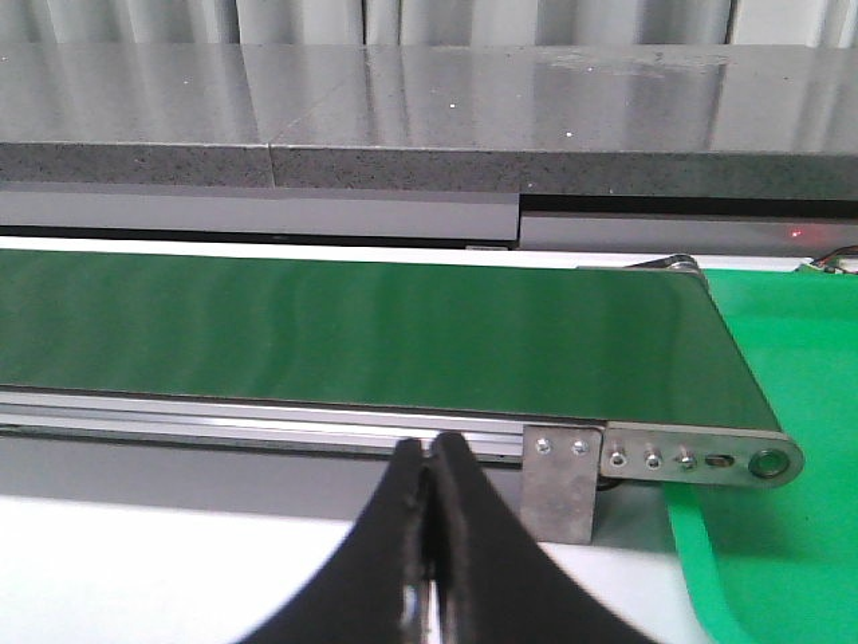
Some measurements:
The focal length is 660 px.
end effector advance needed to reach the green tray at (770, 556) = 6 inches
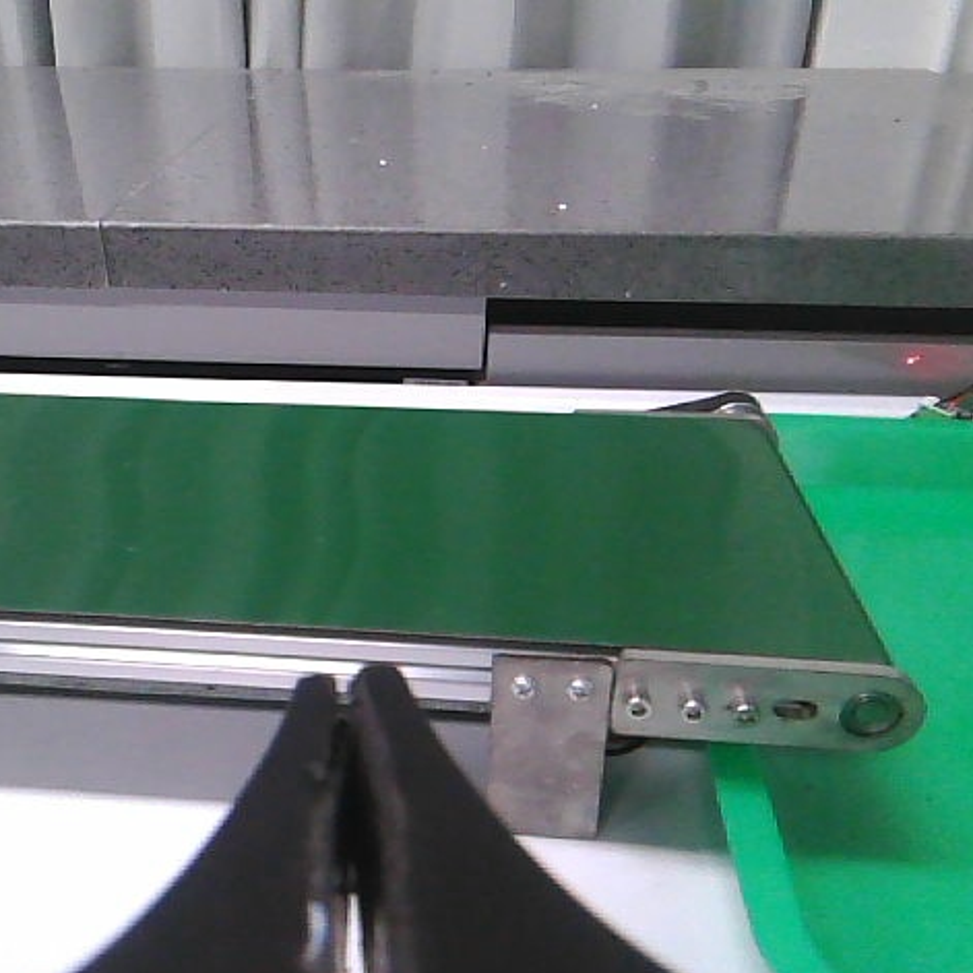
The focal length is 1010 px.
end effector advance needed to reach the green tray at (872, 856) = 6 inches
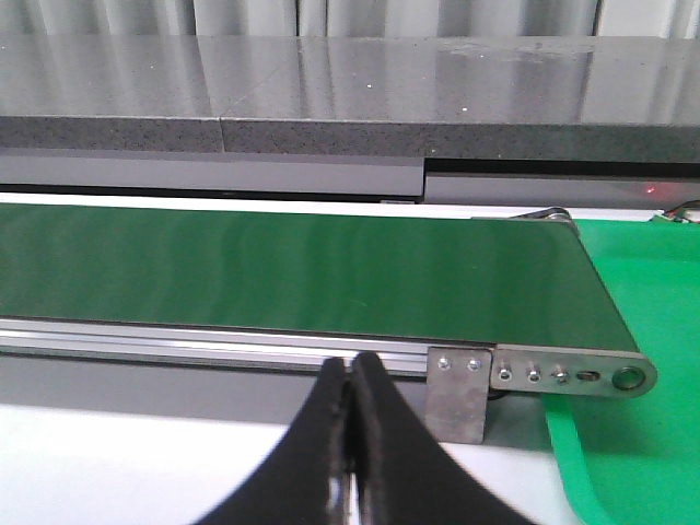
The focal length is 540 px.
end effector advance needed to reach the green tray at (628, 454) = 6 inches
